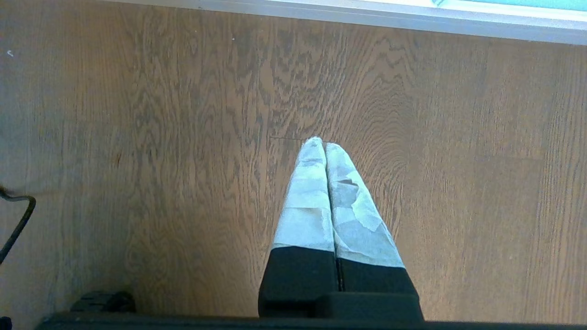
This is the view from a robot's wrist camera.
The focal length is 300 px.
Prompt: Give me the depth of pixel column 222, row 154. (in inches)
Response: 22.6

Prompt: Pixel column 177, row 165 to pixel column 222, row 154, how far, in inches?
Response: 3.5

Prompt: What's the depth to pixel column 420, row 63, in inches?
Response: 22.2

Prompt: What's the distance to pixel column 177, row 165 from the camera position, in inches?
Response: 22.6

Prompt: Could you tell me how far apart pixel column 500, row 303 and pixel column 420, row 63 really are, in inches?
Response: 20.7

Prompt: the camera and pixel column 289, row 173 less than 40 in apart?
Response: yes

